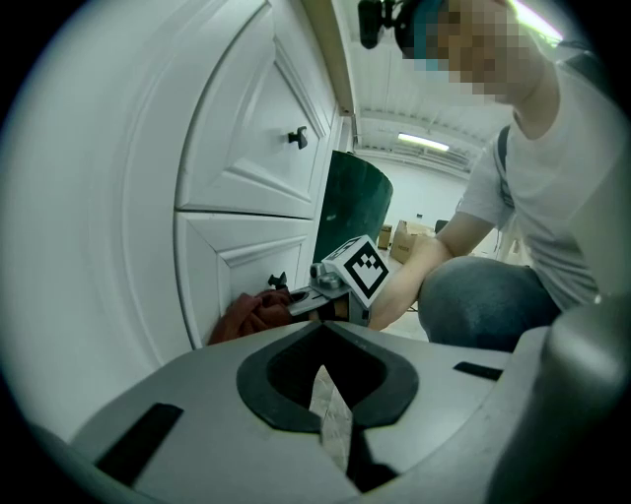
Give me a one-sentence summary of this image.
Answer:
A fisheye view over a grey gripper shows a person in a white T-shirt crouching by white paneled drawers or cabinet doors, with a second gripper-like device carrying a black-and-white marker next to a reddish-brown cloth.
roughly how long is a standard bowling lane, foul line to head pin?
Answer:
60 feet, about 18.3 m
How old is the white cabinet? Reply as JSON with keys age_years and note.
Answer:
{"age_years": null, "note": "can't tell the cabinet's age from a photo"}
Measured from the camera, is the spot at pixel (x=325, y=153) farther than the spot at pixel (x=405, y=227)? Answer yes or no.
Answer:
no
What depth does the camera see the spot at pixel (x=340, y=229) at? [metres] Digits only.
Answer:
0.620
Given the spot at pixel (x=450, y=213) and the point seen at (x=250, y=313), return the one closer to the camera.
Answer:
point seen at (x=250, y=313)
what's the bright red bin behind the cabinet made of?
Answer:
It's dark green, not red; material unclear.
